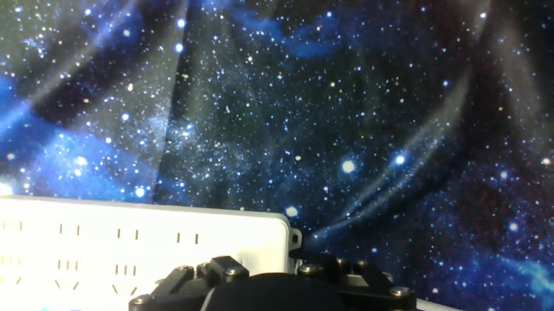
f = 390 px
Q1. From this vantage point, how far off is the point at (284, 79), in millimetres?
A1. The depth is 291 millimetres.

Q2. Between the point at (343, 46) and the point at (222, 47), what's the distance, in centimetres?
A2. roughly 8.9 centimetres

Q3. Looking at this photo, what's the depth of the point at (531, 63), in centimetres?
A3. It's 27.8 centimetres away.

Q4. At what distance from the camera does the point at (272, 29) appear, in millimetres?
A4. Depth: 290 millimetres.

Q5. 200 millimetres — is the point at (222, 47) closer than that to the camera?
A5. no

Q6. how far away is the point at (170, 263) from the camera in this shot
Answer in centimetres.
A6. It's 26.6 centimetres away.

